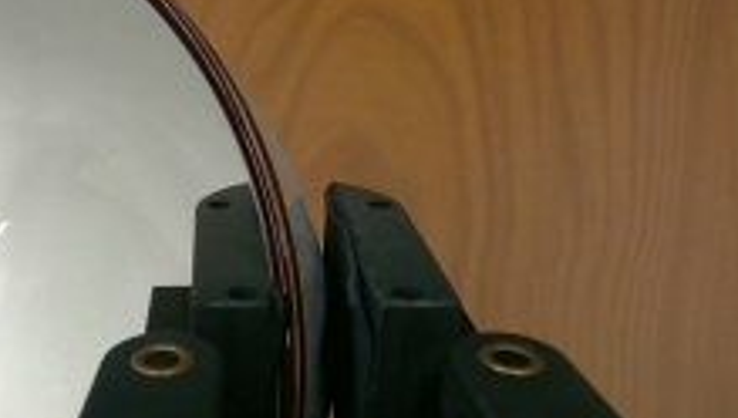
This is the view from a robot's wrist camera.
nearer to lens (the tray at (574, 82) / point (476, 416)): point (476, 416)
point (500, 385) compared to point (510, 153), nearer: point (500, 385)
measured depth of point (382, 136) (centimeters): 26.7
